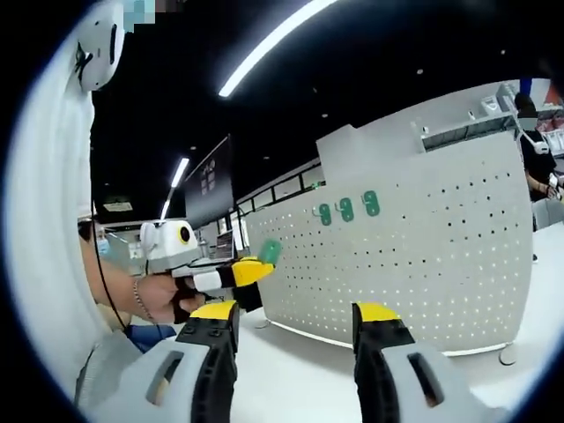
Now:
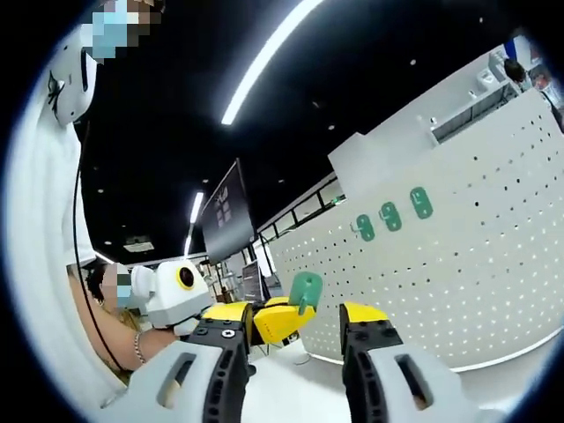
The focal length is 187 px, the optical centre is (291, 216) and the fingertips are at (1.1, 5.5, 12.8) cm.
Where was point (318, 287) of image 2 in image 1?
[278, 250]
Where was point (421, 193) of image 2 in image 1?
[372, 195]
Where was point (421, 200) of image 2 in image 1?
[371, 201]
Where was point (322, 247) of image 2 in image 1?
[290, 225]
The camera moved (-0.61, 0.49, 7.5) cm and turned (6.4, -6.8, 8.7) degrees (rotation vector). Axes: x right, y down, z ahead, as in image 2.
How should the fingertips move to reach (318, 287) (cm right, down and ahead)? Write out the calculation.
Same point in image 1: (278, 250)
Lens distortion: too large to triangulate
Depth by eye ≈ 15.9 cm
Right of the camera ≈ 2.4 cm
Down from the camera ≈ 6.4 cm
Offset = (right, down, depth) − fingertips = (2.4, 6.4, 15.9) − (1.1, 5.5, 12.8) = (1.3, 0.9, 3.1) cm
Would closing now pinch that exact spot? no
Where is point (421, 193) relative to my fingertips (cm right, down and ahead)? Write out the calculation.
Same point in image 1: (372, 195)
Lens distortion: too large to triangulate
Depth by eye ≈ 21.1 cm
Right of the camera ≈ 17.9 cm
Down from the camera ≈ -3.2 cm
Offset = (right, down, depth) − fingertips = (17.9, -3.2, 21.1) − (1.1, 5.5, 12.8) = (16.8, -8.7, 8.3) cm
Would closing now pinch that exact spot? no
